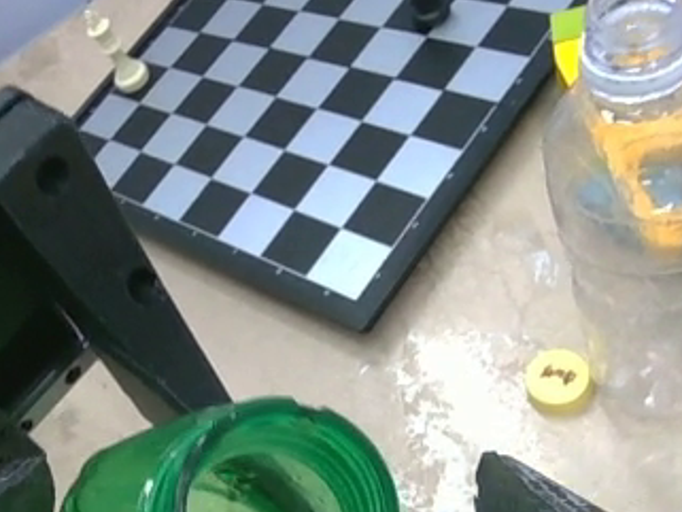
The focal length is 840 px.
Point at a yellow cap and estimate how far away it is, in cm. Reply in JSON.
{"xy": [559, 383], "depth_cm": 38.7}
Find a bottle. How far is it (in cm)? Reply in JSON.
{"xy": [644, 139], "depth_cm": 23.9}
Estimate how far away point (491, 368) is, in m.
0.415
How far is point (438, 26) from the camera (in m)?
0.516
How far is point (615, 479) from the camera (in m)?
0.367
